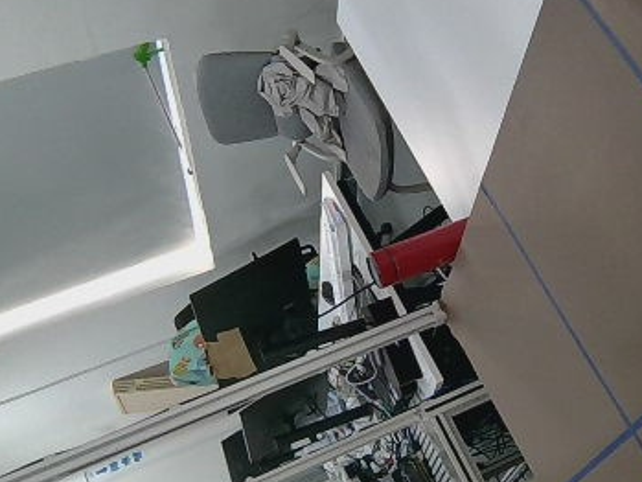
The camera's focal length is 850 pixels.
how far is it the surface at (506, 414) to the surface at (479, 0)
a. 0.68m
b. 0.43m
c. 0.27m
a.
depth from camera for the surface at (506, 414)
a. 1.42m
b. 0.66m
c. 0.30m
a.
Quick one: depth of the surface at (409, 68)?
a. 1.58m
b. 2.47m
a.
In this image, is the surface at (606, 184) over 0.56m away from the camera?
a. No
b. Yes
b.
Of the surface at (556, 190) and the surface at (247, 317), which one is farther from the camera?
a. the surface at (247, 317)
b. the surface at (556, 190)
a.
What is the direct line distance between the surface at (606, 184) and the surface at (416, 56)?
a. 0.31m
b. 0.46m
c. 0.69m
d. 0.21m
c.
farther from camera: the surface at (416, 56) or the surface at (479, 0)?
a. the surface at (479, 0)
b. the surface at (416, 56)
b.
